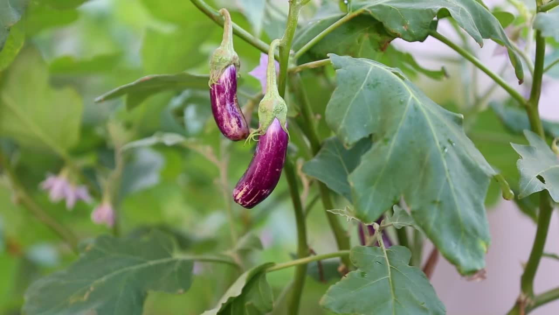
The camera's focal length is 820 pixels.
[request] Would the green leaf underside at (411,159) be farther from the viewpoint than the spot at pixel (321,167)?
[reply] no
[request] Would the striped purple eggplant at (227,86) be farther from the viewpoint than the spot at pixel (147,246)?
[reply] no
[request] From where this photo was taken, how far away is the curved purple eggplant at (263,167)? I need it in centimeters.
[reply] 62.2 centimeters
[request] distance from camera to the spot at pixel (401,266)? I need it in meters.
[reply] 0.683 meters
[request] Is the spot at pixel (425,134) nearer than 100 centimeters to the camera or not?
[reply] yes
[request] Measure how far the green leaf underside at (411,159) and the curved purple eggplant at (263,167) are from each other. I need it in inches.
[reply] 4.4 inches
